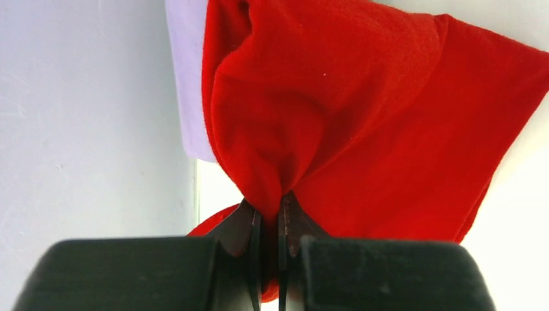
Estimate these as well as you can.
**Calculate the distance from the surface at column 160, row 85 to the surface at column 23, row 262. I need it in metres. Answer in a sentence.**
The Euclidean distance from the surface at column 160, row 85 to the surface at column 23, row 262 measures 0.287 m.

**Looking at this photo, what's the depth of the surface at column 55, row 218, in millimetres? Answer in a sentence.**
The surface at column 55, row 218 appears at a camera distance of 355 mm.

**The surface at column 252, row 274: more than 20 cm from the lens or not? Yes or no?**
No.

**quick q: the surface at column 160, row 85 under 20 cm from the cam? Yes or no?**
No.

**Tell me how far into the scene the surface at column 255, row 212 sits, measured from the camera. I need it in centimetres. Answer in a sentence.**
The range from the camera to the surface at column 255, row 212 is 10.3 cm.

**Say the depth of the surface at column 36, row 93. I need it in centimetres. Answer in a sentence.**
Looking through the camera, the surface at column 36, row 93 is about 31.4 cm away.

